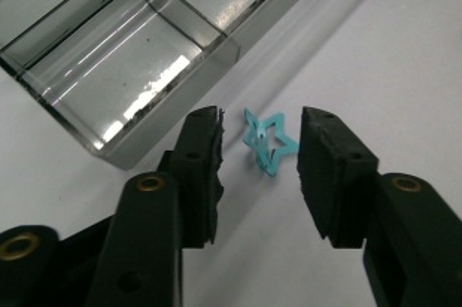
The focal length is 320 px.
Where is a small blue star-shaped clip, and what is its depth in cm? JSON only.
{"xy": [255, 139], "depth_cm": 13.7}
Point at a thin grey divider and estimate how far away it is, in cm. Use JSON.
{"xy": [185, 18], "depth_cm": 13.6}
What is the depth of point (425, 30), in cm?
16.0
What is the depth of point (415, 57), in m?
0.156
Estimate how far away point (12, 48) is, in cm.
13.9
